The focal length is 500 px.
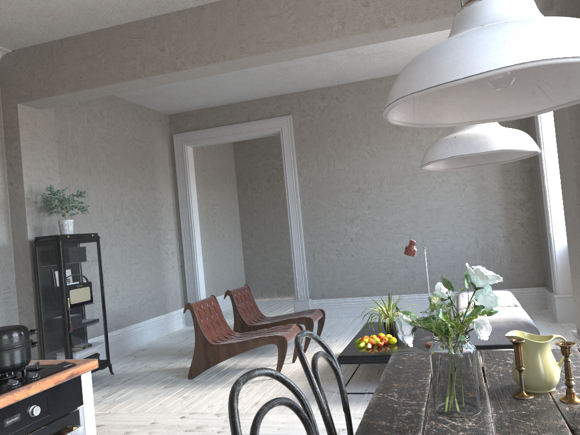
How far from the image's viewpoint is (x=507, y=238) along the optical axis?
6.49 meters

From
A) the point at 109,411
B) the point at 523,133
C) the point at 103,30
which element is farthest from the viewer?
the point at 103,30

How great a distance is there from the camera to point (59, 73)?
15.5 feet

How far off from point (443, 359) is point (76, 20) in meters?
4.39

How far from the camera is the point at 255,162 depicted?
9980mm

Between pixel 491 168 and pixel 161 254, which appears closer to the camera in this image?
pixel 491 168

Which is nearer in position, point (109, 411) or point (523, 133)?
point (523, 133)

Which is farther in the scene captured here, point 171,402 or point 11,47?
point 11,47

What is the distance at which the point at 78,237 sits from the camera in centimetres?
489

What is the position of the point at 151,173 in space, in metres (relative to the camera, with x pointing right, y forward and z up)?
(-2.32, 7.27, 0.64)

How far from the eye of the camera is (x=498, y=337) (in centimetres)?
367

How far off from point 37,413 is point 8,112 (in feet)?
13.6

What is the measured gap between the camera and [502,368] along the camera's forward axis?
1777mm

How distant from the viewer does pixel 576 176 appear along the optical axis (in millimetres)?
3515

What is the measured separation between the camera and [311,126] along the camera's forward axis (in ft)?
23.7

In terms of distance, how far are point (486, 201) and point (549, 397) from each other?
5393 mm

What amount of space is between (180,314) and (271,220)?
116 inches

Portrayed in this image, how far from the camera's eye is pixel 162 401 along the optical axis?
162 inches

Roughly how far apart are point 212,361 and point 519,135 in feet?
12.5

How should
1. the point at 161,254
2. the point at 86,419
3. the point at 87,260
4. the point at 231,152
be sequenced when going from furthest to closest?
the point at 231,152 > the point at 161,254 > the point at 87,260 > the point at 86,419

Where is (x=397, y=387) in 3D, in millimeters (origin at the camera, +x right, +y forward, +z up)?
(288, 1678, -569)

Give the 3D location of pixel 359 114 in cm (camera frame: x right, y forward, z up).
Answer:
(67, 702, 145)

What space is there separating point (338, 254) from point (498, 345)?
3.60 metres
